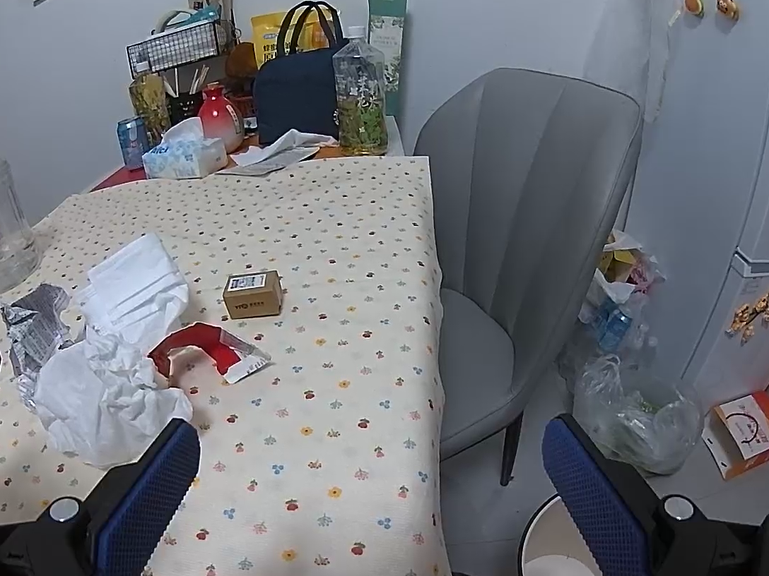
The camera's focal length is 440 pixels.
After a horizontal mirror of the image, is the white tissue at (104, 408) found to the left or right of the torn red wrapper?
Answer: Right
Using pixel coordinates with the origin at the top-left corner, does the torn red wrapper have a smaller x value than the white tissue?
Answer: No
